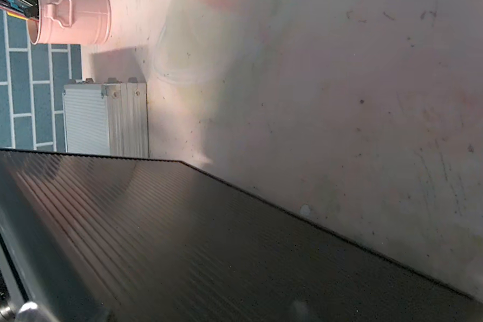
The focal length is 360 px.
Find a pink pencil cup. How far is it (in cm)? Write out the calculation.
Position in the image: (71, 7)
Endpoints: (39, 13), (110, 13)
Span in the image = 110 − 39 = 71 px
Real span ≈ 11.0 cm
Distance = focal length × real span / span in the image = 360 × 11.0 / 71 = 55.8 cm
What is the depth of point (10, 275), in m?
0.161
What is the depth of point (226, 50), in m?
0.393
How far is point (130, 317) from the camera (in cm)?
11.4
